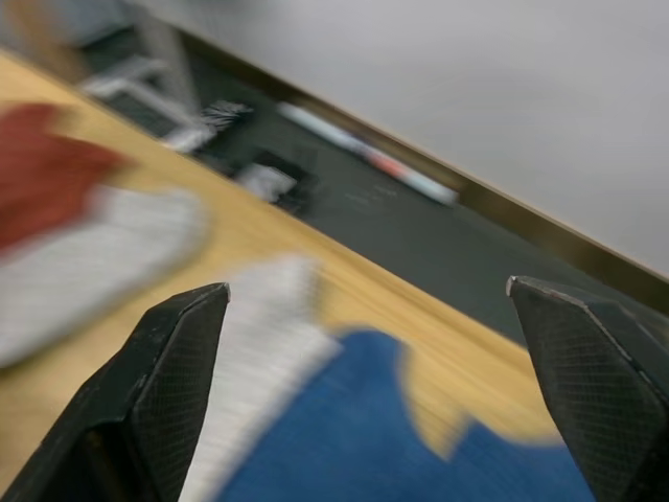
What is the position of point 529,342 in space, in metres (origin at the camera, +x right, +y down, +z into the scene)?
(0.047, 0.024, 0.099)

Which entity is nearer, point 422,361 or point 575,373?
point 575,373

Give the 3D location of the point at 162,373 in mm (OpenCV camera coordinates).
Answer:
(-29, 21, 67)

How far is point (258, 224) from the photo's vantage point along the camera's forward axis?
0.341 m

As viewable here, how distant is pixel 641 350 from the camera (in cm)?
6.4

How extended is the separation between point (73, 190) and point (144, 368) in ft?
1.145

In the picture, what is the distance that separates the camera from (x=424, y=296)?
303 millimetres

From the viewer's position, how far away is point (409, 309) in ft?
0.972

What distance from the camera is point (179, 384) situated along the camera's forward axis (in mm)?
73

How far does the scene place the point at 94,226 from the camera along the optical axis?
0.331m

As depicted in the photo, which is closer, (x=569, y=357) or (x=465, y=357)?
(x=569, y=357)

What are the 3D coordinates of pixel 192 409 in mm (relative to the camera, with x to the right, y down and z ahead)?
(-28, 32, 80)

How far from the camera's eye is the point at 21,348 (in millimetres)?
276

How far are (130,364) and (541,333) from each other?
0.274 ft

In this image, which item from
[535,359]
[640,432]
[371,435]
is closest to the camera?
[640,432]

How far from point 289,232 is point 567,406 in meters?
0.273

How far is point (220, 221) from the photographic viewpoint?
34.3 centimetres

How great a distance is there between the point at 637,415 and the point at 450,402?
0.679 feet

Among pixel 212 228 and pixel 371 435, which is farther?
pixel 212 228

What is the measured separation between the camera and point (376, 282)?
0.309 meters

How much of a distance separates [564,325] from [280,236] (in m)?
0.269

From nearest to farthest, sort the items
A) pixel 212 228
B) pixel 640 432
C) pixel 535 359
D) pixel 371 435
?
pixel 640 432 → pixel 535 359 → pixel 371 435 → pixel 212 228

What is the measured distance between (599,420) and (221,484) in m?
0.218
